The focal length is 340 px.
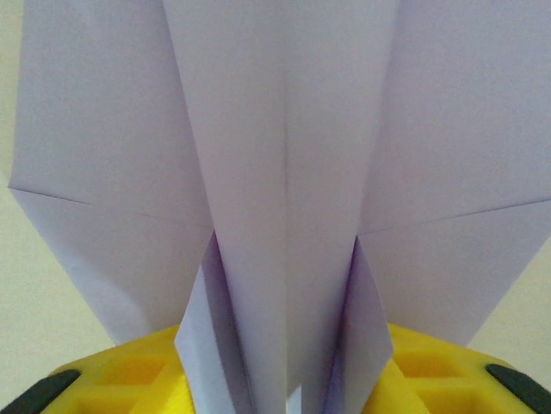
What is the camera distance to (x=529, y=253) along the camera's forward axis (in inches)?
3.63

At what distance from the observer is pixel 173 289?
0.102 meters

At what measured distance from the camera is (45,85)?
0.090 meters

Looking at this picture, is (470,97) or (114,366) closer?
(114,366)

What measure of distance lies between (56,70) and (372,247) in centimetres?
9.7

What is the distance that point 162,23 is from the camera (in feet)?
0.288

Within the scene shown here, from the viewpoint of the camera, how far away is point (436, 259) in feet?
0.302

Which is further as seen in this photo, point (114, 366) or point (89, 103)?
point (89, 103)

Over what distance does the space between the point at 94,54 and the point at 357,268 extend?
89 mm

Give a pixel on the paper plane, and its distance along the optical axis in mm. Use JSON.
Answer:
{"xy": [284, 172], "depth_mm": 78}

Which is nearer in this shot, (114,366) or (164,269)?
(114,366)

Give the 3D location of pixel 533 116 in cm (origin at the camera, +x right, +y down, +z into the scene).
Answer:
(6.8, -2.4, 8.8)

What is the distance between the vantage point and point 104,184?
0.311ft

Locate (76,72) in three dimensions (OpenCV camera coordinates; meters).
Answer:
(-0.053, -0.036, 0.089)

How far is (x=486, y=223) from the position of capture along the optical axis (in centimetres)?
9.1

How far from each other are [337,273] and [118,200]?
0.211 ft

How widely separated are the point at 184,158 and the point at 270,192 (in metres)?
0.031

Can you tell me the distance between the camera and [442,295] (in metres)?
0.093
